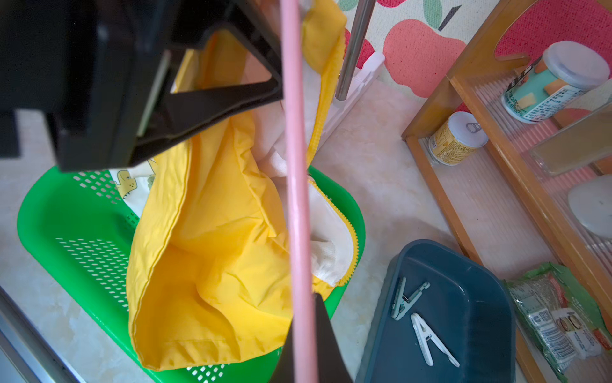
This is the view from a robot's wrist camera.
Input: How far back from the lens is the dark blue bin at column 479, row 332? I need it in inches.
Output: Estimated at 12.4 inches.
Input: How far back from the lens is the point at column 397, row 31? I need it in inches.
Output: Estimated at 18.6 inches.
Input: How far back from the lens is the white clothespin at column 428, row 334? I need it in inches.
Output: Estimated at 12.3 inches.
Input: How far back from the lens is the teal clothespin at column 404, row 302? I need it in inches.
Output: Estimated at 12.8 inches.
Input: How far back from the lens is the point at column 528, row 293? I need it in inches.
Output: Estimated at 12.8 inches.
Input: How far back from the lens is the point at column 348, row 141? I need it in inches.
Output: Estimated at 17.8 inches.
